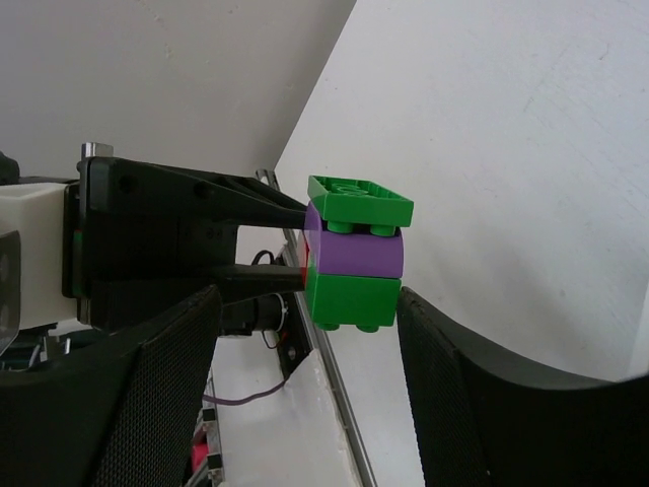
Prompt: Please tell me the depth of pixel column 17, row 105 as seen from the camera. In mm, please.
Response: 615 mm

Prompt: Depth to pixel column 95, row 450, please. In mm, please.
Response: 69 mm

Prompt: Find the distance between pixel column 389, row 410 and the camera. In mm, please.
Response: 452 mm

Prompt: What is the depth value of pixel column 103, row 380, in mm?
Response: 71 mm

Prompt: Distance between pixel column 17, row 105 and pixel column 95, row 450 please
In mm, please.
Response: 748 mm

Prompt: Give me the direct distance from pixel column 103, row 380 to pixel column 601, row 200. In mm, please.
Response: 327 mm

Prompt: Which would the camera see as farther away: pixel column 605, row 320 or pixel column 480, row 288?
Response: pixel column 480, row 288

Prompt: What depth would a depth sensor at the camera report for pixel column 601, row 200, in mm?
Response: 284 mm

